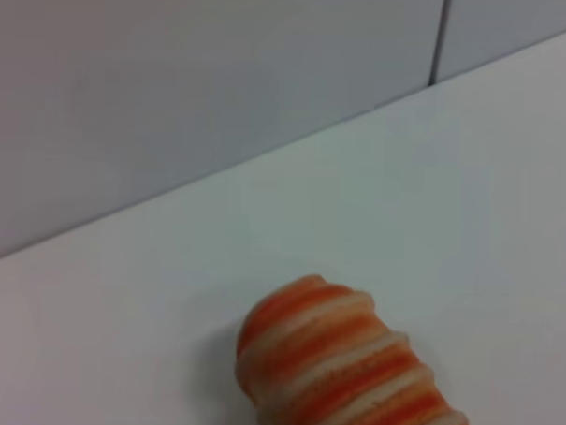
measured depth of the spot at (516, 104) ... 37.7 centimeters
viewer distance to the spot at (12, 259) ... 33.9 centimeters
the spot at (100, 369) distance to camera ... 29.3 centimeters
the spot at (556, 36) z distance from camera ... 39.2 centimeters
depth of the spot at (454, 296) ... 30.4 centimeters
the spot at (516, 104) → the spot at (12, 259) length ... 32.9 centimeters
est. distance the spot at (556, 36) to the spot at (100, 369) ... 35.7 centimeters
